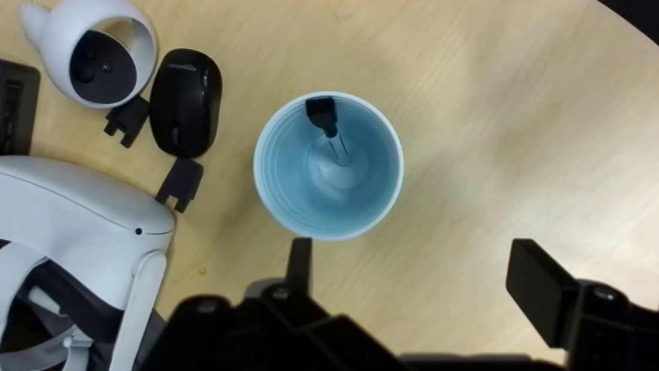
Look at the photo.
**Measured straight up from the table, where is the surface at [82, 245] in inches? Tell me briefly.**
Its height is 3.5 in.

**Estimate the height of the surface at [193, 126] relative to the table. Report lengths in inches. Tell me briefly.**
It's 1.0 in up.

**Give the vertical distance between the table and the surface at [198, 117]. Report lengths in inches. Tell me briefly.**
It's 1.0 in up.

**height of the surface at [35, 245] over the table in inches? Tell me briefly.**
It's 3.6 in up.

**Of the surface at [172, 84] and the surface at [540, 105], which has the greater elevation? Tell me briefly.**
It's the surface at [172, 84].

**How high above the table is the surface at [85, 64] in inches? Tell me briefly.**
It's 1.6 in up.

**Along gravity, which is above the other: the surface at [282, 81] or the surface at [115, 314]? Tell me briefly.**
The surface at [115, 314] is higher.

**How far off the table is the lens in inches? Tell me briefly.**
It's 15.6 in up.

